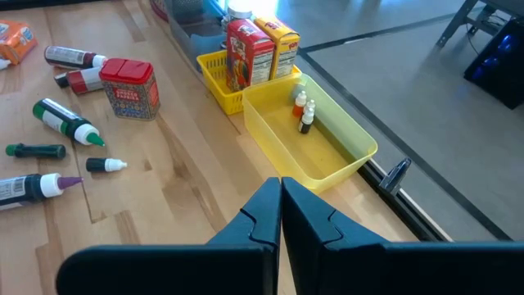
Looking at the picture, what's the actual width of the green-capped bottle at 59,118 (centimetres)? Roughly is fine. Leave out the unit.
3
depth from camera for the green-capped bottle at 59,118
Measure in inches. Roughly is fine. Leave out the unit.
14
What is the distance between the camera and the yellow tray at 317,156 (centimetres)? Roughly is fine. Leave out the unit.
42
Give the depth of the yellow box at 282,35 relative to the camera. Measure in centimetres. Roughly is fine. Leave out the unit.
39
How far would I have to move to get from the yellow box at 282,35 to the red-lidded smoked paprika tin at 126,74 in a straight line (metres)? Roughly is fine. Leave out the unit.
0.23
